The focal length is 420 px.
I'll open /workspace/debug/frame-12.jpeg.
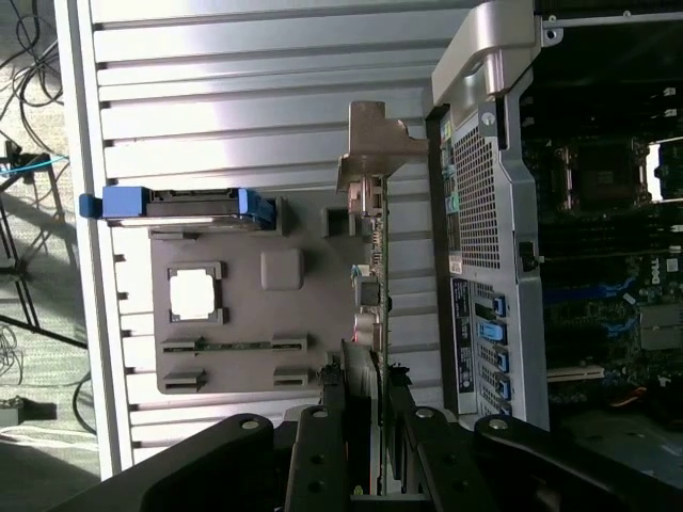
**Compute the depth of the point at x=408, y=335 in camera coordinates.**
The camera is 447mm from the point at x=408, y=335.

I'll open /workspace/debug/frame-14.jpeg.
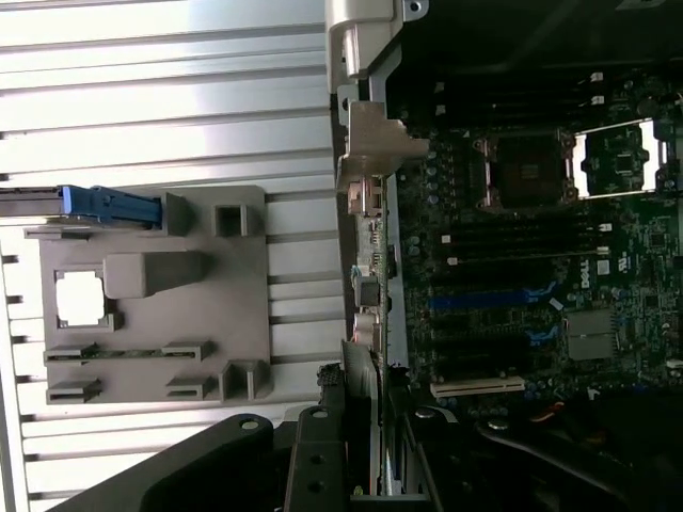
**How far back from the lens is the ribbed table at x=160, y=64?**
Maybe 403mm.

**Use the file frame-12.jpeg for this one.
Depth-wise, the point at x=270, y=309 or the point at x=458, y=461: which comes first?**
the point at x=458, y=461

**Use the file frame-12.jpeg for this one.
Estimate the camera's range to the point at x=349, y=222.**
Its depth is about 402mm.

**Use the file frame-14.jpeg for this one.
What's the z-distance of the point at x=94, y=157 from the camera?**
Depth: 407mm.

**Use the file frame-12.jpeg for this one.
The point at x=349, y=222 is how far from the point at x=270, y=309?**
Best guess: 125mm.

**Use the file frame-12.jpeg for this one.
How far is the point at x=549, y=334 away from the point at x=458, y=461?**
That's roughly 398mm.

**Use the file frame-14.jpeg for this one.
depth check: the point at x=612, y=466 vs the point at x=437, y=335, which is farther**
The point at x=437, y=335 is the more distant one.

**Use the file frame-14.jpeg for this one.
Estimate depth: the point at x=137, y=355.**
Somewhere near 389mm.

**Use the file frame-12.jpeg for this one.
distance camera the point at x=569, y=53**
339mm.

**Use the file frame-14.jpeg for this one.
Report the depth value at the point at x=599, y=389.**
The camera is 402mm from the point at x=599, y=389.

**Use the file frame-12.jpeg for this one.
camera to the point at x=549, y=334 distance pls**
Maybe 430mm.

